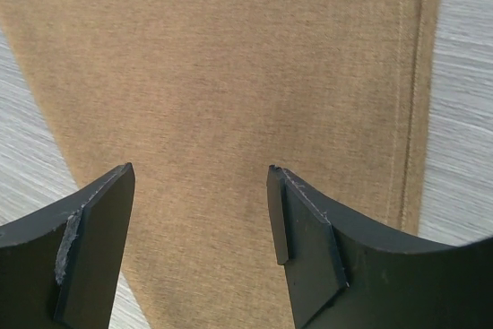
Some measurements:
end effector to the tan-brown cloth napkin @ <209, 78> axial (millimeters):
146
end effector lateral offset to the tan-brown cloth napkin @ <209, 78> (millimeters; positive means right):
+4
